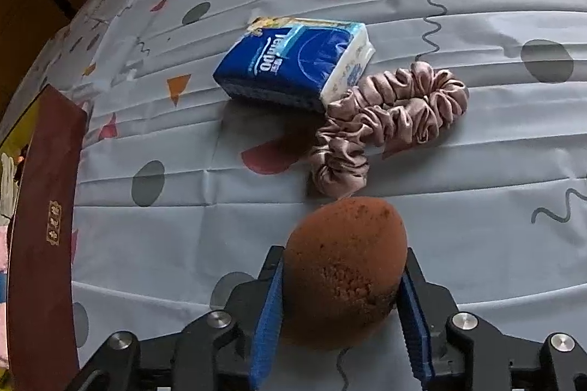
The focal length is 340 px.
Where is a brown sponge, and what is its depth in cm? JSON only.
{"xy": [345, 274], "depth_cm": 9.4}
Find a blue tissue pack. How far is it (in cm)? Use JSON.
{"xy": [287, 66], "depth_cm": 15.7}
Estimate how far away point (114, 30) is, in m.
0.326
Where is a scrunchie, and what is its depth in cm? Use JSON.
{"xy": [385, 120], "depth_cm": 13.5}
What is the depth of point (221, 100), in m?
0.198
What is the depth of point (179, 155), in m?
0.188
